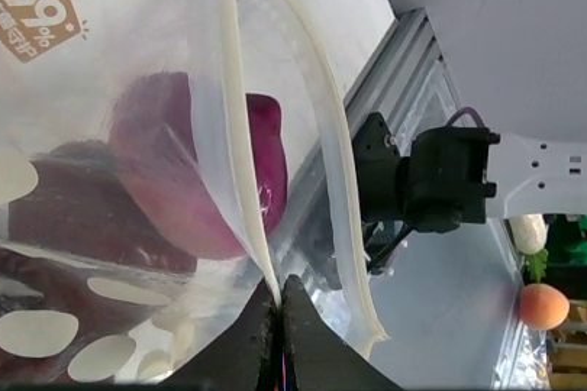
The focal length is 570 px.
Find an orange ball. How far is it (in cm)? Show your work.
Pixel: (545, 307)
Endpoints: (521, 307), (568, 307)
Span in pixels = 568 − 521 = 47 px
Physical span ≈ 7.6 cm
Distance = focal length × physical span ÷ span in pixels = 570 × 7.6 ÷ 47 = 92.2 cm
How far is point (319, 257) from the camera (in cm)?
53.5
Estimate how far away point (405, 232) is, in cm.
61.4
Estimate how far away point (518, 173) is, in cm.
46.4
